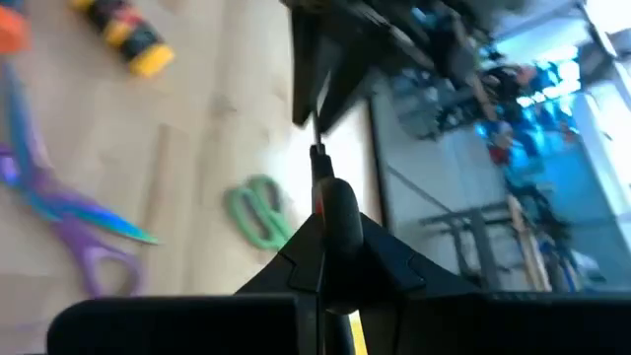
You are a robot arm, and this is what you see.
Camera distance of pixel (588,191) (centimeters)? Tell me briefly. Answer: It's 364 centimetres away.
Range to pixel (564,23) (centimeters)? Tell me briefly. Answer: It's about 363 centimetres away.
Which object lies further away from the lens, pixel (489,16) or pixel (590,212)? Tell me briefly. Answer: Pixel (590,212) is further away.
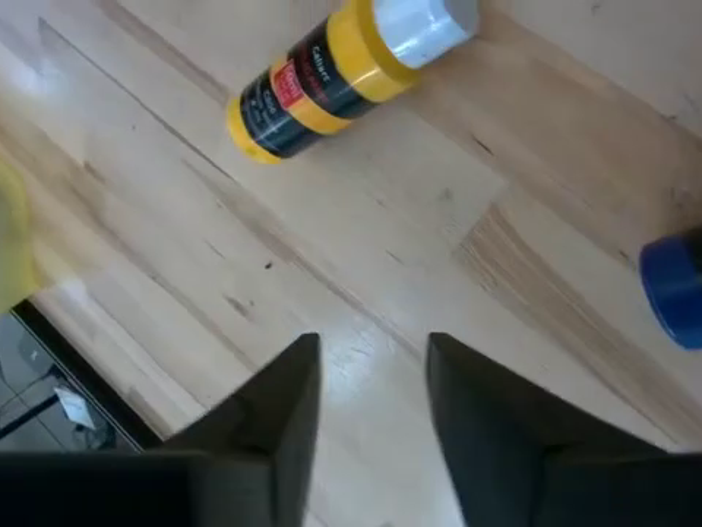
Camera distance of pixel (43,169) (centimeters)? Tell me briefly. Answer: It's 37 centimetres away.
Range to pixel (237,131) (centimeters)? Tell me briefly. Answer: It's about 19 centimetres away.
Which object lies further away from the lens, pixel (497,245) or pixel (698,270)? Tell me briefly. Answer: Pixel (497,245) is further away.
